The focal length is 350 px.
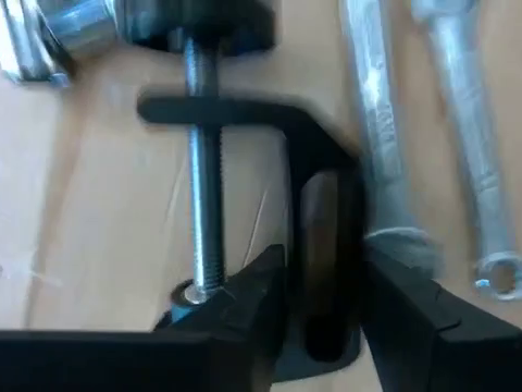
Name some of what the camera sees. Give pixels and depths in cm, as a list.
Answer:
- black C-clamp (225, 109): 8.4 cm

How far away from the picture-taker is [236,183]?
114mm

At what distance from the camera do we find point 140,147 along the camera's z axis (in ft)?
0.379

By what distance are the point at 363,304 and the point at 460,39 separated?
8.4 cm

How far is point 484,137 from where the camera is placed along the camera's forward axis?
105 mm

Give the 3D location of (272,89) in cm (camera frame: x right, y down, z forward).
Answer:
(0.4, -3.3, 11.0)

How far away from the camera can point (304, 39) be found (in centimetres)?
10.8

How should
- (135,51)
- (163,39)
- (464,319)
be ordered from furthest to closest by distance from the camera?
(135,51) → (163,39) → (464,319)

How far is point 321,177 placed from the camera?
0.293 feet

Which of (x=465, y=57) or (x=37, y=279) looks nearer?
(x=465, y=57)

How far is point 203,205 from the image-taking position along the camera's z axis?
0.086 m

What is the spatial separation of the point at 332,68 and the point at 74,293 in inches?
4.40

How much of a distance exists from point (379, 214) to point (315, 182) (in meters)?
0.028

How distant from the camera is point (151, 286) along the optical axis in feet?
0.393

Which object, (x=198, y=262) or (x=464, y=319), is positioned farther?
(x=198, y=262)

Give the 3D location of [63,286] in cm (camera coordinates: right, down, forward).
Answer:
(-6.5, 3.0, 12.3)

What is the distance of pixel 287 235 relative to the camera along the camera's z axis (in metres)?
0.113

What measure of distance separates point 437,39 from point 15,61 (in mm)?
122
